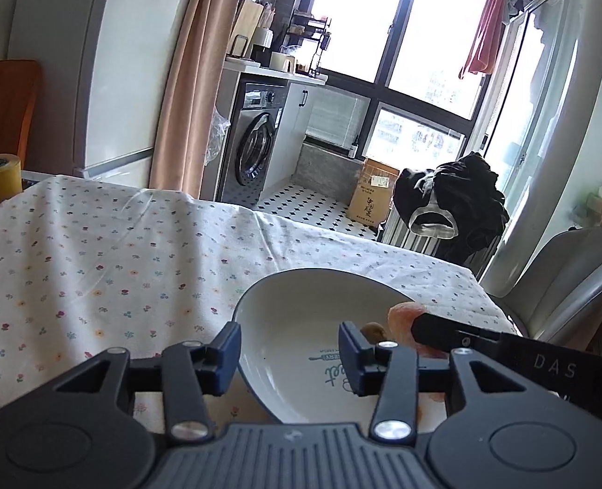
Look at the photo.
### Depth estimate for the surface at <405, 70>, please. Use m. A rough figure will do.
2.38 metres.

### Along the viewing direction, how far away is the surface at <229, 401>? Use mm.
221 millimetres.

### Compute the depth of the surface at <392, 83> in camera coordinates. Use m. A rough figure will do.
2.46 metres.

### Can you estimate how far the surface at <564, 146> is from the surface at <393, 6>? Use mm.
1989 millimetres.

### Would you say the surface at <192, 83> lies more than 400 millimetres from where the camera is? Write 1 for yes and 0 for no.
1

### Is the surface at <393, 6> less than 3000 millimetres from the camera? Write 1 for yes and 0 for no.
1

